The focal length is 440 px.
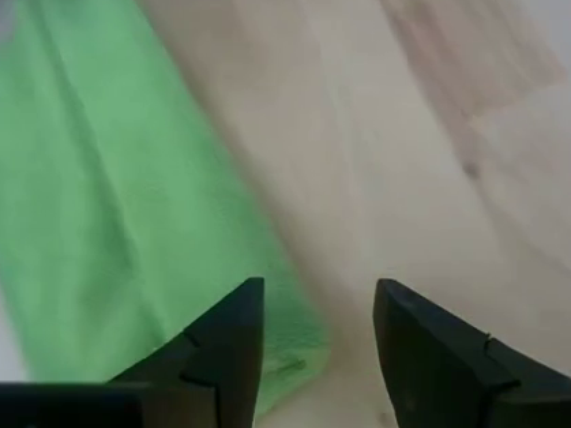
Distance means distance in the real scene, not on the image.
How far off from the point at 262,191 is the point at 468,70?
7.6 centimetres

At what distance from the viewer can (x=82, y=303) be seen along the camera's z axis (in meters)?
0.166

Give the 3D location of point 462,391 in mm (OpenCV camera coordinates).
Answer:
(26, 26, 64)

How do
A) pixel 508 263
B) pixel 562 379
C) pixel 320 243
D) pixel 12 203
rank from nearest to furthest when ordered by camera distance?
1. pixel 562 379
2. pixel 508 263
3. pixel 320 243
4. pixel 12 203

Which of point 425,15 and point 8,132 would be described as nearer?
point 425,15

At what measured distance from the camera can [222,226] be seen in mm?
151

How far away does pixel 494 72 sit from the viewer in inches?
5.22

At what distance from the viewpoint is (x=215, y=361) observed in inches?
2.56

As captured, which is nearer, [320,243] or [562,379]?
[562,379]

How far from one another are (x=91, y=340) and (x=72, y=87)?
0.105 metres

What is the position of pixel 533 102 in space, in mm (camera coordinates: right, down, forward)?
(71, -32, 127)

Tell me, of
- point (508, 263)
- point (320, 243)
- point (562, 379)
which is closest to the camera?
point (562, 379)

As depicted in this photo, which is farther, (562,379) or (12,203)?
(12,203)

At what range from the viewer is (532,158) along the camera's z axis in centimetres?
12.4

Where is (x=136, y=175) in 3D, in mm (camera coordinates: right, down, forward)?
(-56, -15, 166)

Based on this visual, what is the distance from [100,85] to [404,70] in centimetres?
12.1

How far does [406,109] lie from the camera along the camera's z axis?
14.1 centimetres

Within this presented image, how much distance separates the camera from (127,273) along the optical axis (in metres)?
0.163

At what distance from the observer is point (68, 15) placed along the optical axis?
197mm

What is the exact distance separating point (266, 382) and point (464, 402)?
81 mm

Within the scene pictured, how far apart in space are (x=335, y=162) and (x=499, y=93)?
0.052 metres

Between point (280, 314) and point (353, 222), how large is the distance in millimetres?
37

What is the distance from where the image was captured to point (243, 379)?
75 mm
